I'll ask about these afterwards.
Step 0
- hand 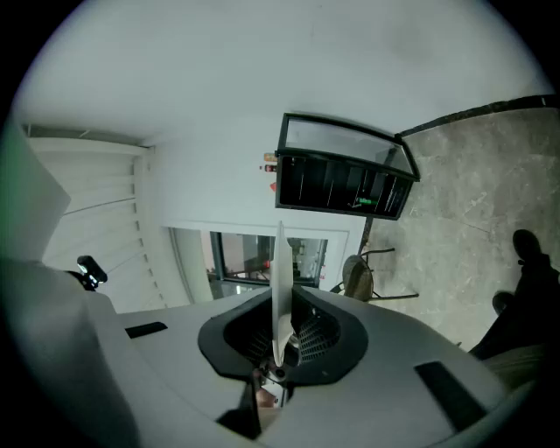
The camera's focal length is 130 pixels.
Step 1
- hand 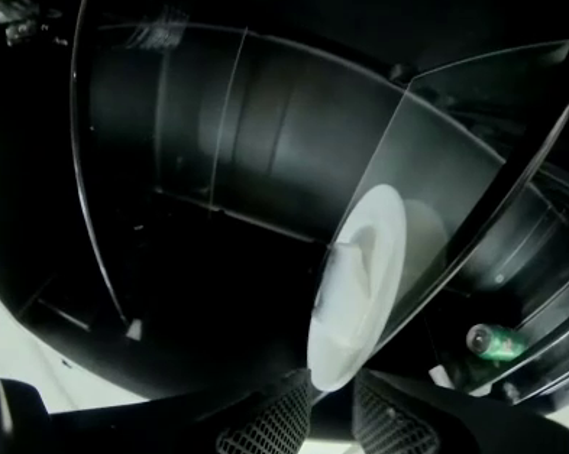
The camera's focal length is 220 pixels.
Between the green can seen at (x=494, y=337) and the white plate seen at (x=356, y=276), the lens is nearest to the white plate.
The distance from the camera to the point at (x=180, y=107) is 11.5 inches.
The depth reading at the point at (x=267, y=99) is 10.7 inches.
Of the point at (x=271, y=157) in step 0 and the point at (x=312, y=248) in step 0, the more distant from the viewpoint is the point at (x=312, y=248) in step 0.
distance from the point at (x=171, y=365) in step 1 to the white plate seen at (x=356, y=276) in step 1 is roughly 7.6 inches
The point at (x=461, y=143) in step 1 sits 9.4 inches from the camera.
